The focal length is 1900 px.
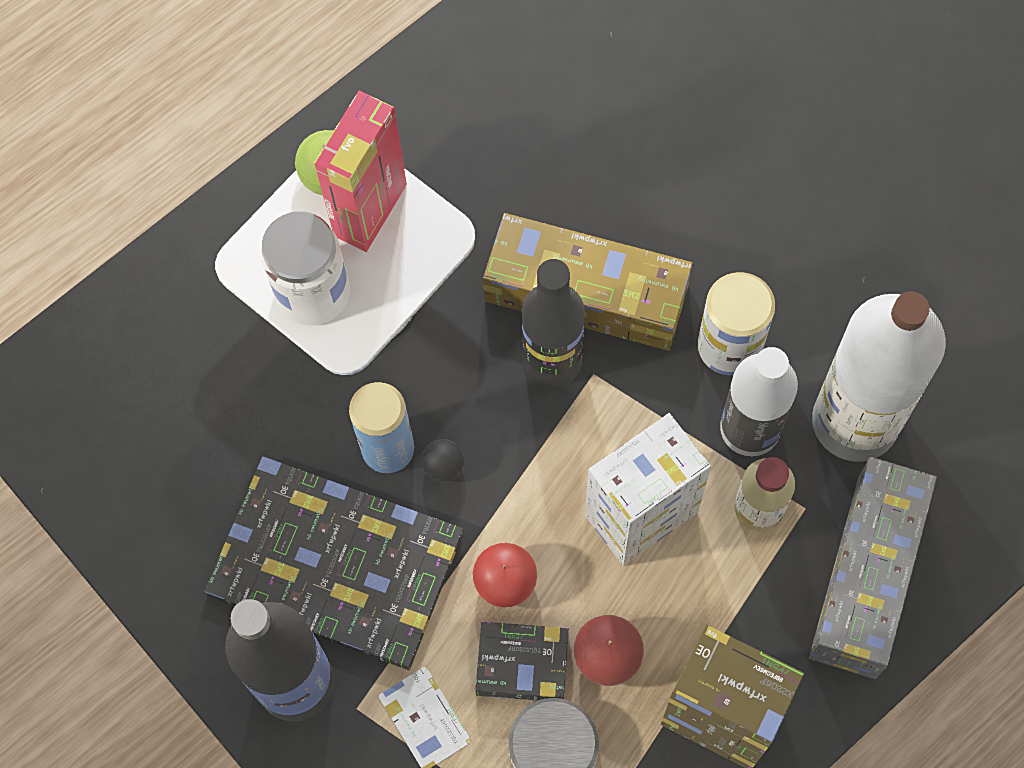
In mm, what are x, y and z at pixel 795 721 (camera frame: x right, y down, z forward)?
(271, 323, 1815)

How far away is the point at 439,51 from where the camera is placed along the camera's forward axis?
6.746 feet

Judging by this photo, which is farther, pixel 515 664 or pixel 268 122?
pixel 268 122

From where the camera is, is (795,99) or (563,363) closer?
(563,363)

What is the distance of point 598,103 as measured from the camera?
6.668ft

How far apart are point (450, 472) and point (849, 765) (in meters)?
0.96

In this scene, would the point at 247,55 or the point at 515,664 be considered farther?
the point at 247,55

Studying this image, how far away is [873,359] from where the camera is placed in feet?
5.47

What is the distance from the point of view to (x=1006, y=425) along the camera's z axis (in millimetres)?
1907

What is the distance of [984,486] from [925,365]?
270mm

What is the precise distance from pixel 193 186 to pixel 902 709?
50.42 inches

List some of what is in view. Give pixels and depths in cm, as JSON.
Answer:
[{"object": "jar", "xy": [305, 268], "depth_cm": 172.8}, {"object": "can", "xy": [735, 321], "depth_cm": 181.9}]

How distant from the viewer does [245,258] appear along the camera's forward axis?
73.35 inches

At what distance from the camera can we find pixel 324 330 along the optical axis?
183.7 centimetres

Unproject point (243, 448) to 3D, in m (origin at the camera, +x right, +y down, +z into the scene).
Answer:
(-0.271, 0.065, 1.914)

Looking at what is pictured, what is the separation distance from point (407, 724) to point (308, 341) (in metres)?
0.38

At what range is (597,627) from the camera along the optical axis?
1791 millimetres

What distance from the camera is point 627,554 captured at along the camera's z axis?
6.000 feet
